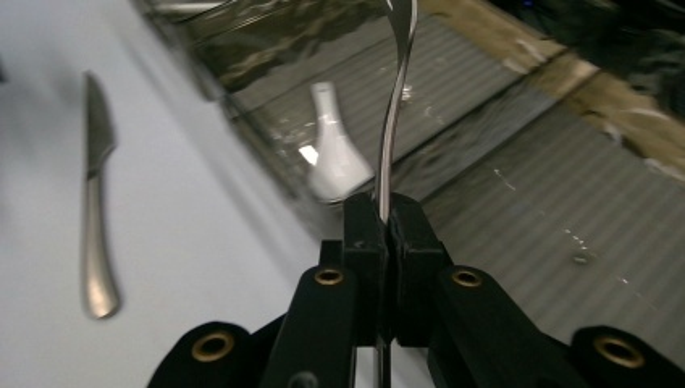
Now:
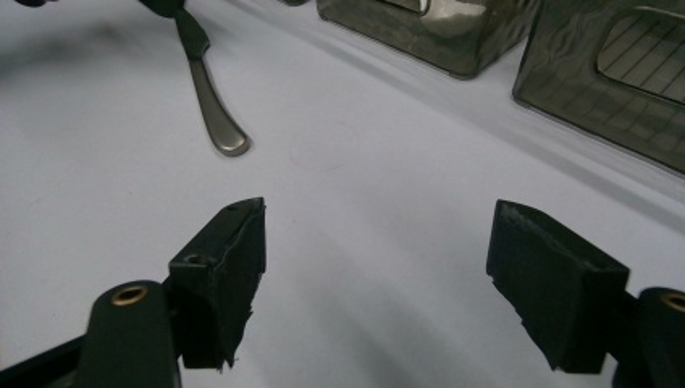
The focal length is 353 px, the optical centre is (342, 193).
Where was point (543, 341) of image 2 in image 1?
on the gripper
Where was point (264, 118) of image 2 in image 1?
[143, 269]
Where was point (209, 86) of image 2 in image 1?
[100, 213]
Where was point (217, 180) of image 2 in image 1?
[85, 345]
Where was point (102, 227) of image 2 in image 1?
out of view
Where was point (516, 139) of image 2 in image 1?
hidden
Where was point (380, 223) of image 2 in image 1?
out of view
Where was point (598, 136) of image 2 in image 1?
[418, 354]
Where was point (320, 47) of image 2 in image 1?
[217, 175]
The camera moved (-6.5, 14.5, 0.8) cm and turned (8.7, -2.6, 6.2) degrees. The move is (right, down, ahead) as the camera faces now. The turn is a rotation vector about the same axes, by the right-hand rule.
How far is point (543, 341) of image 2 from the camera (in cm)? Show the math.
Match in image 1: it moves with the camera, so can't triangulate
Depth by eye ≈ 7.4 cm
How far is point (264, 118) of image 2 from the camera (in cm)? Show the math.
Match in image 1: (143, 269)
Lens distortion: small
Without the rotation = (143, 269) rotated by (-8.7, 2.6, -6.2) degrees = (167, 346)
Disparity in y = 346 - 118 = 228 px
Pixels from centre = 346 - 193 = 153 px
Depth = (focal length · move down - pixels from centre · move ahead) / disparity = (353 · 14.5 - 153 · 0.8) / 228 = (5118.5 - 122.4) / 228 = 4996.1 / 228 = 21.9 cm
